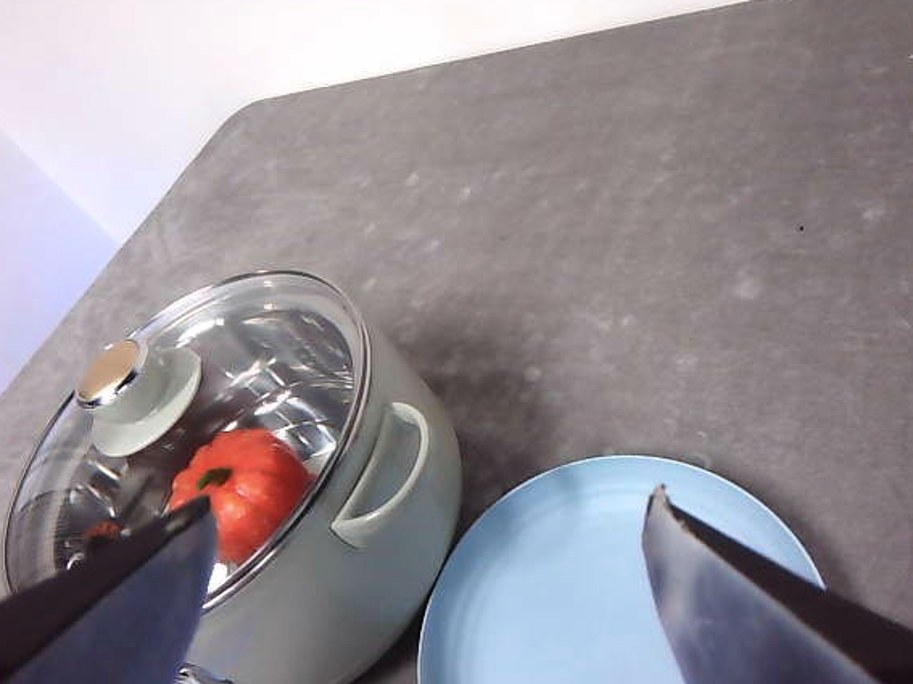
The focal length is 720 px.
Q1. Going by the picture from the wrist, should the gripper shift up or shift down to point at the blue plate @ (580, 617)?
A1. down

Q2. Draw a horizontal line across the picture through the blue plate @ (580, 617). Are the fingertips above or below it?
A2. above

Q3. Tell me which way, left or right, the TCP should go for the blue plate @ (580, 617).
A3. right

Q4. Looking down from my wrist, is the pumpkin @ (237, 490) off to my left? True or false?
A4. true

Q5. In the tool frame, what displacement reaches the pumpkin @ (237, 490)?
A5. 10.9 cm left, then 13.7 cm down, then 24.4 cm forward

